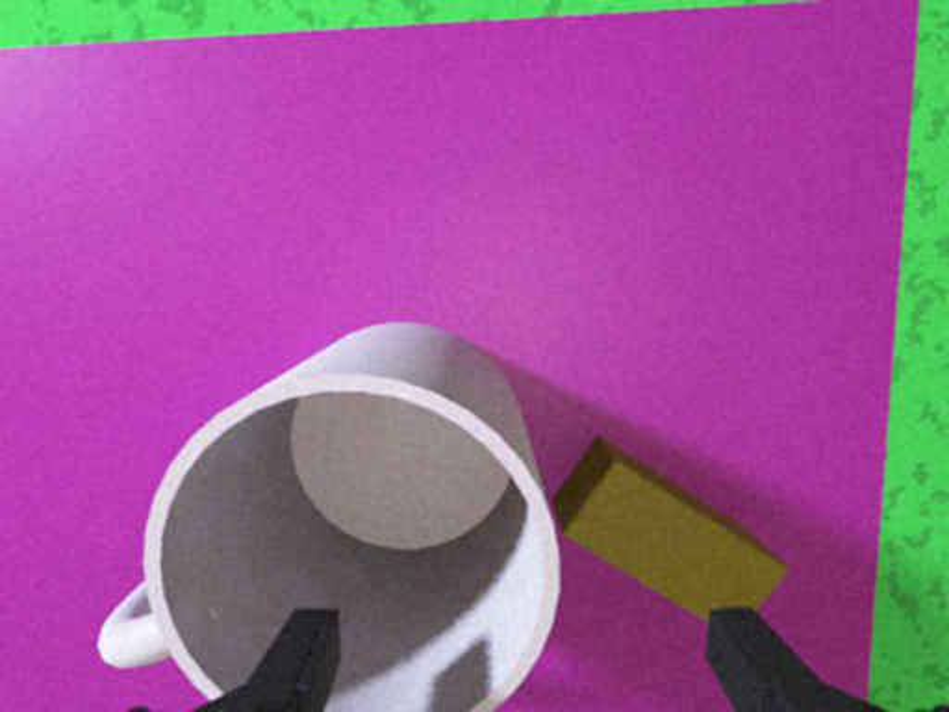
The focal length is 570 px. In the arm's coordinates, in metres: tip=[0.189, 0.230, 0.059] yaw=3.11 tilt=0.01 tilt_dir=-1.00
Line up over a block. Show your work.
Block: pixel (662, 533)
Spot straight below the gripper: (504, 483)
Gap right in the image ~ 0.046 m
Gap up in the image ~ -0.007 m
Image right, in the arm's axes = (cos(yaw), sin(yaw)) = (cos(3.11), sin(3.11)) = (-1.000, 0.032)
Image up, in the arm's axes = (-sin(yaw), cos(yaw)) = (-0.032, -1.000)
Move = gap right * image right + gap up * image up = 0.046 * (-1.000, 0.032) + (-0.007) * (-0.032, -1.000) = (-0.046, 0.008) m
New position = tip + move = (0.189, 0.230) + (-0.046, 0.008) = (0.143, 0.238) m
Distance to move = sqrt((-0.046)**2 + 0.008**2) = 0.047 m
Lined up before the move (within 0.02 m)? 0.047 >= 0.02, so no
